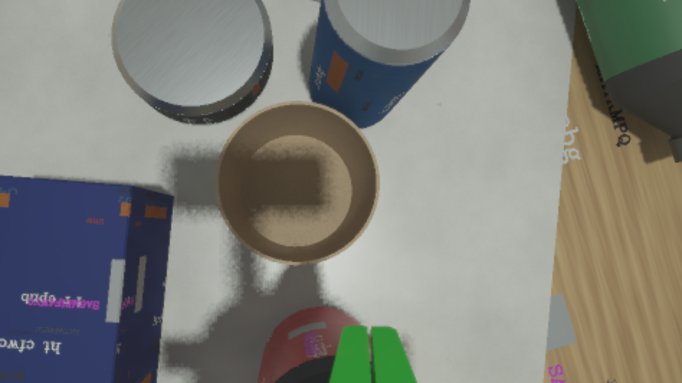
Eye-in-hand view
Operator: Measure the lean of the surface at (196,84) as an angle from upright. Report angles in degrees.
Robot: 90 deg
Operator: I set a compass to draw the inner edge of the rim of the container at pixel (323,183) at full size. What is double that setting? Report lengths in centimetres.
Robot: 8 centimetres
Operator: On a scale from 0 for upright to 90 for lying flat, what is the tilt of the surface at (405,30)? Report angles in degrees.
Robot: 90 deg
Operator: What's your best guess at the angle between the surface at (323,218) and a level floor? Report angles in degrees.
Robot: 0 deg
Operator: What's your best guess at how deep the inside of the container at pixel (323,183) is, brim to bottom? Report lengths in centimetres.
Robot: 6 centimetres
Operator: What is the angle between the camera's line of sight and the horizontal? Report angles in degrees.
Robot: 83 deg
